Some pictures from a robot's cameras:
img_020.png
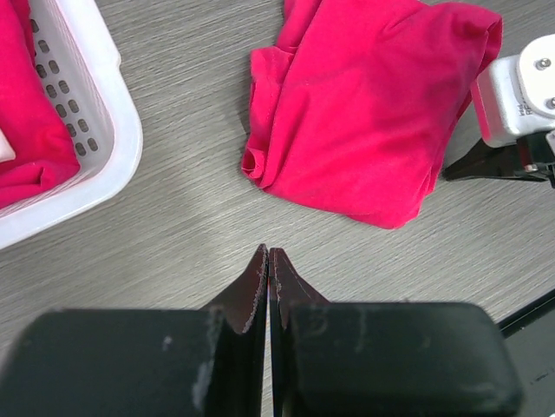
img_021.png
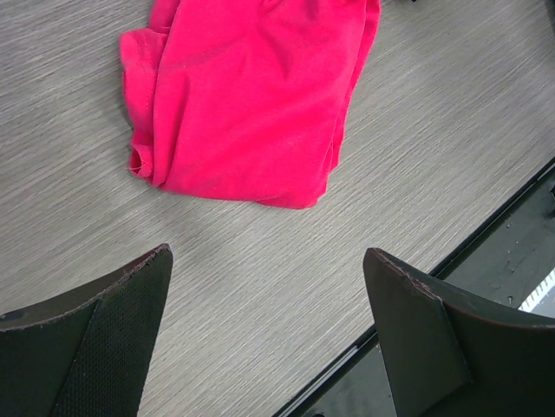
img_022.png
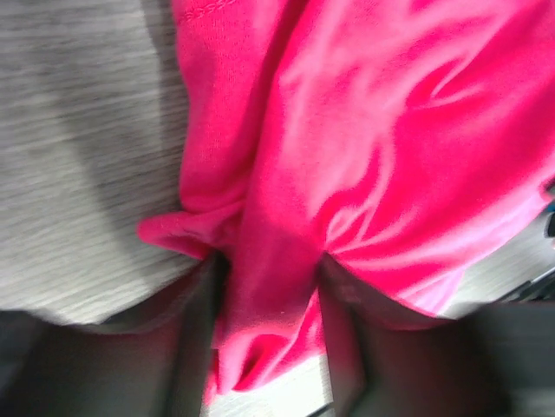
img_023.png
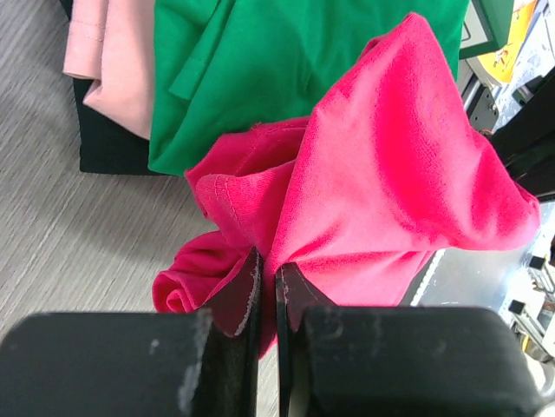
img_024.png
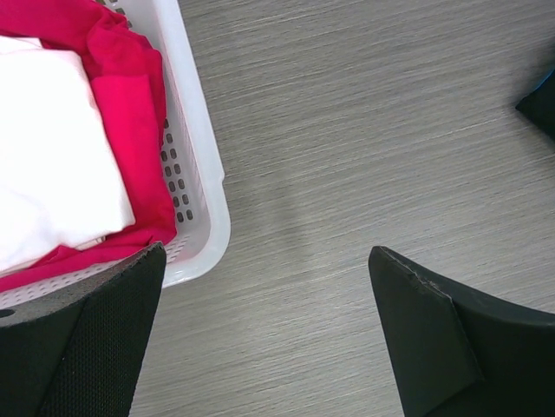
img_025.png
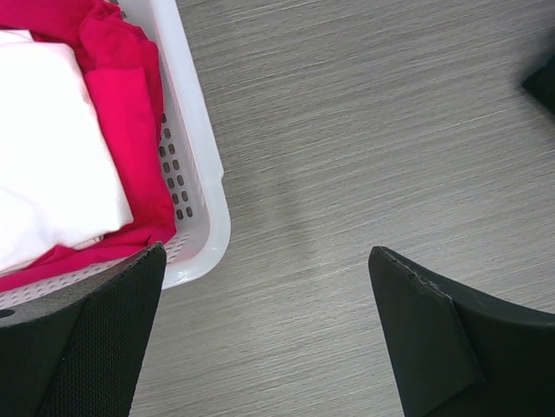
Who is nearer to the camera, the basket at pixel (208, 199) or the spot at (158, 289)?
The spot at (158, 289).
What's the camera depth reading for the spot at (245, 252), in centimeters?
33.2 cm.
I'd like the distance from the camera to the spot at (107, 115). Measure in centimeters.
28.1 cm.
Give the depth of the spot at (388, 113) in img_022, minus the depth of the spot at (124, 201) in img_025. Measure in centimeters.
-16.6 cm.
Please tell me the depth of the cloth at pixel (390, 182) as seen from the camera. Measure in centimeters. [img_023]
14.9 cm.
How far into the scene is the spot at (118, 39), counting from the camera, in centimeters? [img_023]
16.6 cm.
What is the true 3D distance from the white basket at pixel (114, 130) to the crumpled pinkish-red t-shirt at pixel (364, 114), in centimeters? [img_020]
18.0 cm.
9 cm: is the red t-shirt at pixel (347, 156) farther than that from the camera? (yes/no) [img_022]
Yes.
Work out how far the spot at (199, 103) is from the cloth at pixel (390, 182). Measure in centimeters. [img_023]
9.8 cm.
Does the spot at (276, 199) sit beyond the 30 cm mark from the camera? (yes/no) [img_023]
No.
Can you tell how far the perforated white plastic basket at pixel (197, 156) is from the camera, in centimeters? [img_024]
24.0 cm.
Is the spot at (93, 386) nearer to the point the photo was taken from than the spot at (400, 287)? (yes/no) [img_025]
Yes.
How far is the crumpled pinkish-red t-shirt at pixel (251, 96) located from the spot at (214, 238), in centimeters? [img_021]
11.9 cm.
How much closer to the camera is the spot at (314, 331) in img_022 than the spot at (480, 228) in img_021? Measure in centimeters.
25.9 cm.
